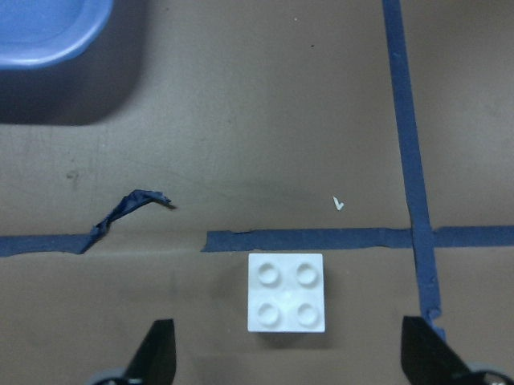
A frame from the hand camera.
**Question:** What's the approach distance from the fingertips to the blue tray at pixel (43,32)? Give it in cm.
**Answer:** about 5.8 cm

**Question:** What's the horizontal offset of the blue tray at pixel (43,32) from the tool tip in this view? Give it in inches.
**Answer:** left 5.2 in

